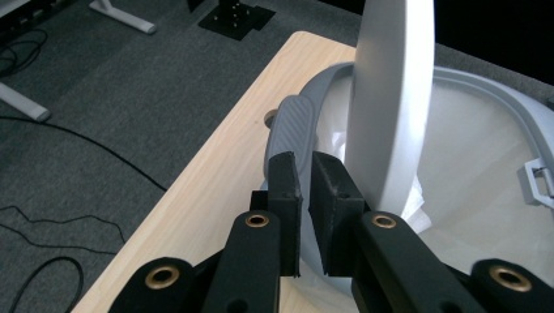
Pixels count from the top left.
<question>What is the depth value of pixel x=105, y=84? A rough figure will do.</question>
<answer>145cm from the camera.</answer>
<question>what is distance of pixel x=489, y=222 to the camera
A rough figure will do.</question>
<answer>Depth: 22cm.</answer>
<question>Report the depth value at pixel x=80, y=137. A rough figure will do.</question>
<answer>It's about 128cm away.</answer>
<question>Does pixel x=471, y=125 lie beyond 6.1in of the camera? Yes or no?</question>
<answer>Yes</answer>
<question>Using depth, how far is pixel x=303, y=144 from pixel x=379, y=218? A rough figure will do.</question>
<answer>It's about 11cm.</answer>
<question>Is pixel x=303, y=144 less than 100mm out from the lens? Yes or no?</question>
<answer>No</answer>
